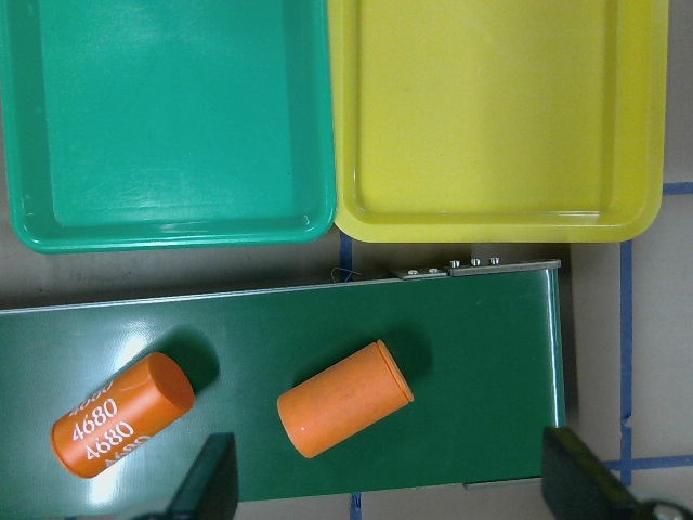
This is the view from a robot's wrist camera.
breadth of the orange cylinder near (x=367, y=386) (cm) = 5
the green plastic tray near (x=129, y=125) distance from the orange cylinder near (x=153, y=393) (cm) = 22
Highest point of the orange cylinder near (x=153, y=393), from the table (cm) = 9
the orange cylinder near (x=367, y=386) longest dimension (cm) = 9
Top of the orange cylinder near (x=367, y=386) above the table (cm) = 10
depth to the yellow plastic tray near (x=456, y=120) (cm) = 41
